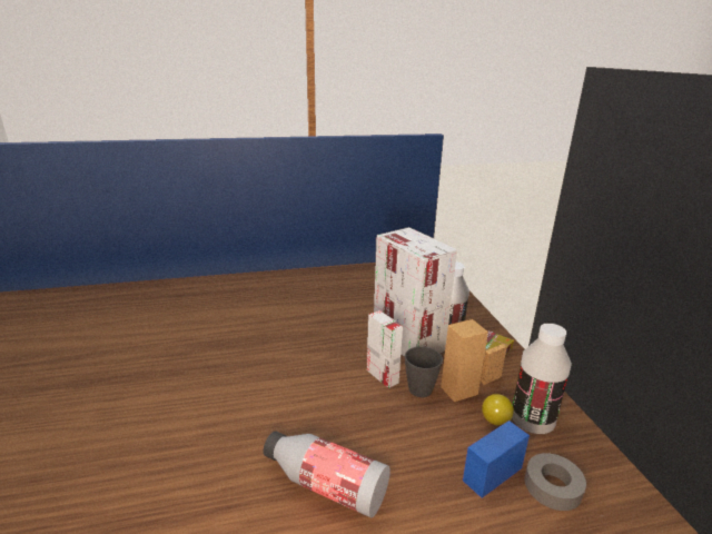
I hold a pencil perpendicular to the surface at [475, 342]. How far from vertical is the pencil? Roughly 90 degrees.
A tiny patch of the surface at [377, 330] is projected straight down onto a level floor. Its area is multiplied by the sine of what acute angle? Roughly 0 degrees.
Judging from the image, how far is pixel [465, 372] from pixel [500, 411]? Roughly 68 mm.
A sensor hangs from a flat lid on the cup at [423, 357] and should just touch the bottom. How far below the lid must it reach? Roughly 56 mm.
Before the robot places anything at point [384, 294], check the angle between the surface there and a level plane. Roughly 90 degrees.
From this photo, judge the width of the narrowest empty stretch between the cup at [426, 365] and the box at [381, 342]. Roughly 7 mm.
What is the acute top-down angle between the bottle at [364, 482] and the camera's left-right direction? Roughly 27 degrees.
